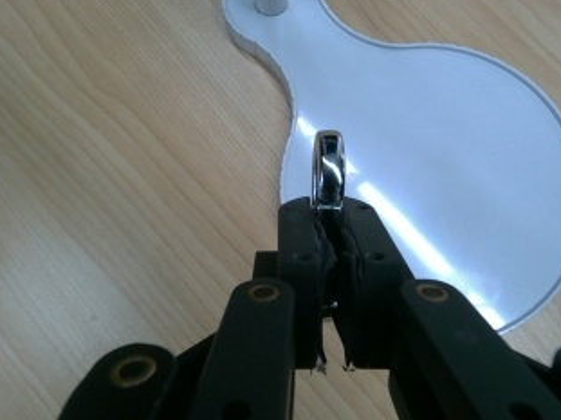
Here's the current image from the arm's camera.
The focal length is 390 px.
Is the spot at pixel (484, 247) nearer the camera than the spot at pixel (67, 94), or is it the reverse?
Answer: spot at pixel (484, 247)
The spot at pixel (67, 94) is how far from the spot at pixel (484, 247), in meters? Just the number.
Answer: 0.260
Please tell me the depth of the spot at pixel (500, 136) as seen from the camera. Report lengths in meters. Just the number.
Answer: 0.216
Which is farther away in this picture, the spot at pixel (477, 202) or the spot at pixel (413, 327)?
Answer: spot at pixel (477, 202)
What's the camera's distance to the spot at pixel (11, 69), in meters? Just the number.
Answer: 0.246
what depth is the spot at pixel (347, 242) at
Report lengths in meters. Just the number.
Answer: 0.090
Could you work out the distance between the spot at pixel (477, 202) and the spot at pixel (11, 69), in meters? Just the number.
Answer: 0.290
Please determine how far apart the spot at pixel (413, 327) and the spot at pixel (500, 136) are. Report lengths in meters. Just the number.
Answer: 0.192
